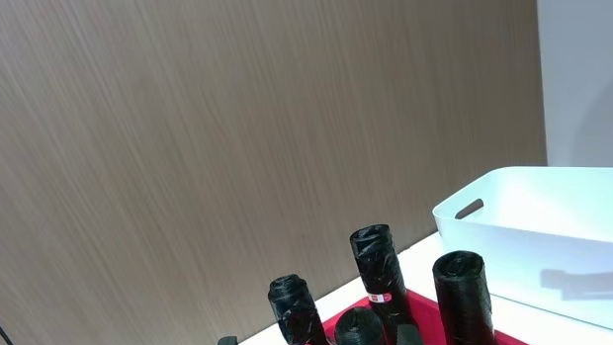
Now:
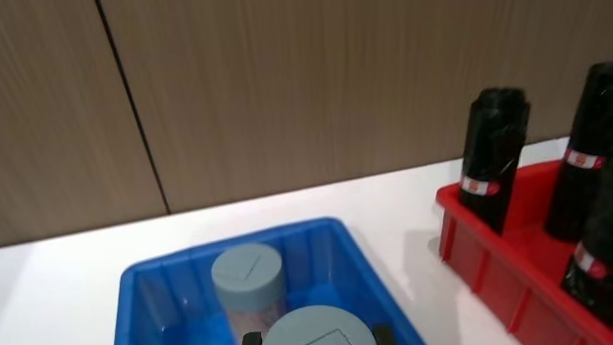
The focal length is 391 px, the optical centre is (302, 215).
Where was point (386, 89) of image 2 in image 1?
[239, 268]
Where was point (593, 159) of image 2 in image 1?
[381, 296]
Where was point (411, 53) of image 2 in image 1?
[249, 238]
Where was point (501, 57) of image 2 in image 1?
[323, 216]
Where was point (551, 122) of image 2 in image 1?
hidden
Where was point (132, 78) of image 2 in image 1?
[15, 335]
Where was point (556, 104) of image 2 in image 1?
hidden
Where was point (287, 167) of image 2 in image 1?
out of view
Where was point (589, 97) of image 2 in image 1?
[356, 257]
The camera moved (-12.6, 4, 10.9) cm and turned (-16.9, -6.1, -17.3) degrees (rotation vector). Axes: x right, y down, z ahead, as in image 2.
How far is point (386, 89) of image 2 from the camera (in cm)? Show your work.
Match in image 1: (239, 268)
Lens distortion: small
With the camera's turn undone = (239, 268) rotated by (16.9, 6.1, 17.3) degrees = (285, 139)
Disparity in x = 285 − 386 = -101 px
Pixels from centre = 285 − 302 = -17 px
Depth = (focal length × move right − pixels from centre × move ahead) ÷ disparity = (391 × (-12.6) − (-17) × 10.9) ÷ (-101) = (-4926.6 − (-185.3)) ÷ (-101) = -4741.3 ÷ (-101) = 46.9 cm
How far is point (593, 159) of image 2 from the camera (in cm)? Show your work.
Match in image 1: (381, 296)
Lens distortion: small
With the camera's turn undone = (381, 296) rotated by (16.9, 6.1, 17.3) degrees = (412, 208)
Disparity in x = 412 − 593 = -181 px
Pixels from centre = 412 − 302 = 110 px
Depth = (focal length × move right − pixels from centre × move ahead) ÷ disparity = (391 × (-12.6) − 110 × 10.9) ÷ (-181) = (-4926.6 − 1199) ÷ (-181) = -6125.6 ÷ (-181) = 33.8 cm
